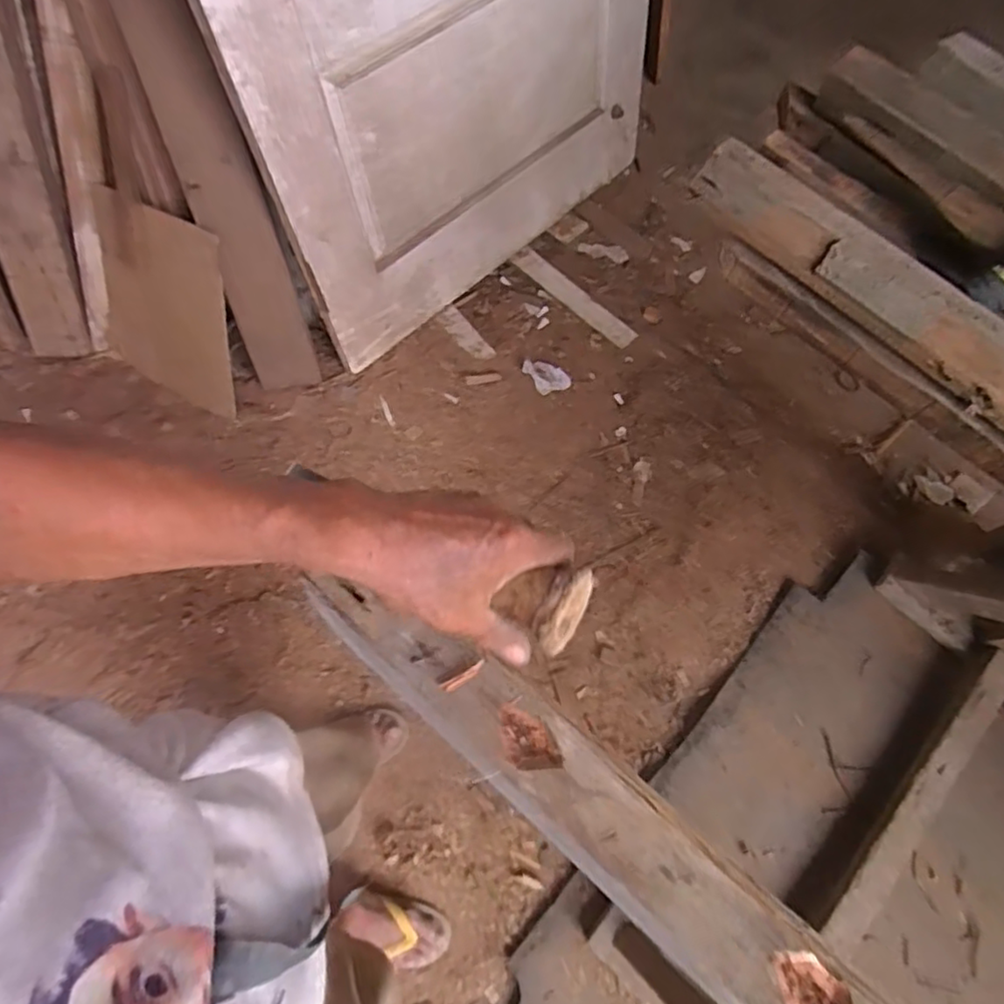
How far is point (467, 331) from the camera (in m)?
1.516
